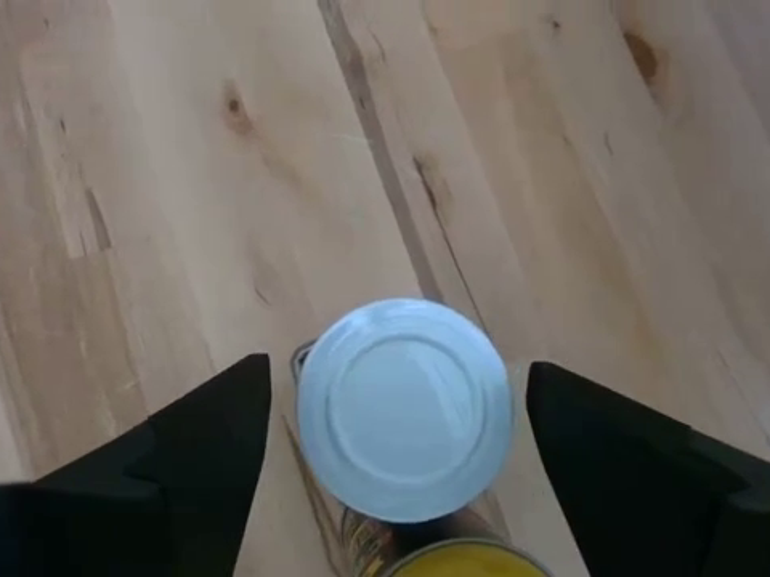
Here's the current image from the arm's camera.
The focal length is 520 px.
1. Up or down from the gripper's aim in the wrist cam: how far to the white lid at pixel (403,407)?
Down: 0.3 centimetres.
